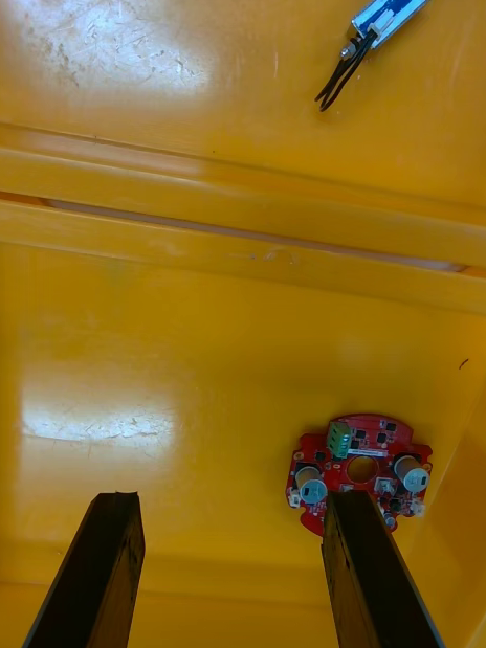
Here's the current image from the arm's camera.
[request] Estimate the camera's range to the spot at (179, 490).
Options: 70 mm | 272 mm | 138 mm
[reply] 272 mm
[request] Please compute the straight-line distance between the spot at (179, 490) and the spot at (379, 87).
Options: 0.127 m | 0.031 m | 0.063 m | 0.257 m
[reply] 0.257 m
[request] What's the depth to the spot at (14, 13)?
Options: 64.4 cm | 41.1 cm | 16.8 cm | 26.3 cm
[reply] 16.8 cm
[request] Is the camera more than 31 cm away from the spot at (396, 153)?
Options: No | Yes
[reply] No
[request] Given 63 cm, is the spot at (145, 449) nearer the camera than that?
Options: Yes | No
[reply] Yes
